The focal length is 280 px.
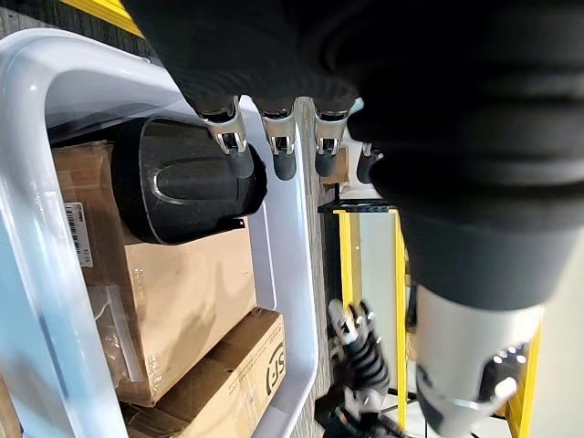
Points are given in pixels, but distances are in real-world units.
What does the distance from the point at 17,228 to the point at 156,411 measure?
26.0 centimetres

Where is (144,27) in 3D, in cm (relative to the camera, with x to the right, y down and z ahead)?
(-3.6, -4.9, 6.8)

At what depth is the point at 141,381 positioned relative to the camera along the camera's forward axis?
1.020 ft

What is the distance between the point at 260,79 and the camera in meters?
0.080

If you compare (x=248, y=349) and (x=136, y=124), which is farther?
(x=248, y=349)

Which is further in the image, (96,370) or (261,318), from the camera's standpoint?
(261,318)

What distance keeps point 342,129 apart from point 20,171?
0.173m

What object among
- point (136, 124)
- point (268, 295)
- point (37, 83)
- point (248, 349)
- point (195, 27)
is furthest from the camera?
point (268, 295)

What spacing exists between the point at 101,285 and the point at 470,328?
33.5 centimetres

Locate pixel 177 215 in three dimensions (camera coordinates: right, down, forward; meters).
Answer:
(-0.137, -0.022, 0.324)

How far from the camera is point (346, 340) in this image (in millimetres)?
339

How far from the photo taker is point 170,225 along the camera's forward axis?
31.3 centimetres

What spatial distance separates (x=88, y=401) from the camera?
0.186 m

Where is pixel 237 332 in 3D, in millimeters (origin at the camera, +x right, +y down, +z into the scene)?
(-96, 154, 454)

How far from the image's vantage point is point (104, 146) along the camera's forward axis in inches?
10.40

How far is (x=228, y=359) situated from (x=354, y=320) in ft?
0.623

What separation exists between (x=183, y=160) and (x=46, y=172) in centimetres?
18.5

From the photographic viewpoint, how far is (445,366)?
0.075 metres

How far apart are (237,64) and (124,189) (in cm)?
23.9

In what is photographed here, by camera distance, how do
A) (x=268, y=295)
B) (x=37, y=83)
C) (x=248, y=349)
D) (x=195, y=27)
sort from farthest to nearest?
(x=268, y=295)
(x=248, y=349)
(x=37, y=83)
(x=195, y=27)

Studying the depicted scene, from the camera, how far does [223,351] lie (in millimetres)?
417

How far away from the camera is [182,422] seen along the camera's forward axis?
1.024ft

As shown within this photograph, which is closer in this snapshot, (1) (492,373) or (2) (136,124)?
(1) (492,373)
